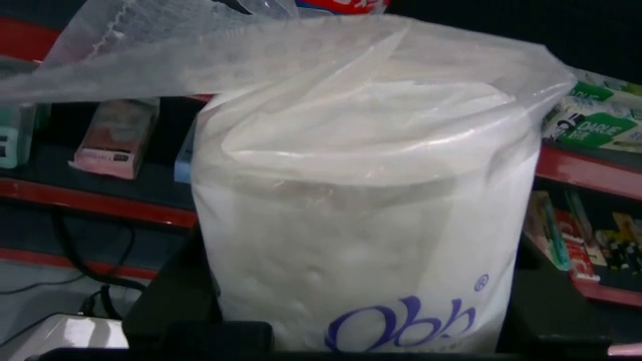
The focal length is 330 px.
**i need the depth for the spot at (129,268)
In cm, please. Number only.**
98

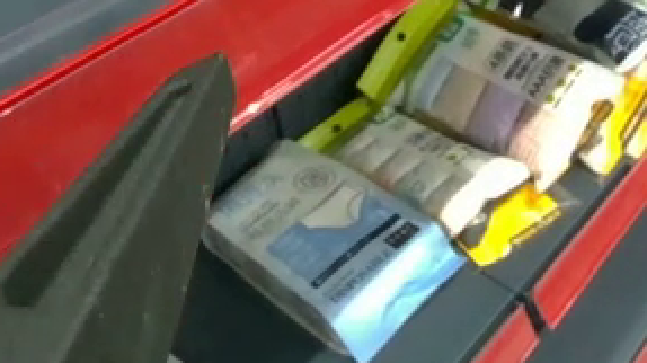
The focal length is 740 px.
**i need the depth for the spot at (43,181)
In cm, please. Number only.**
20

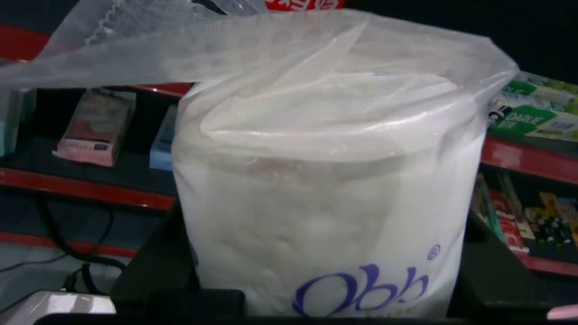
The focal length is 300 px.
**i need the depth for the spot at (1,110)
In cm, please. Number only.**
62

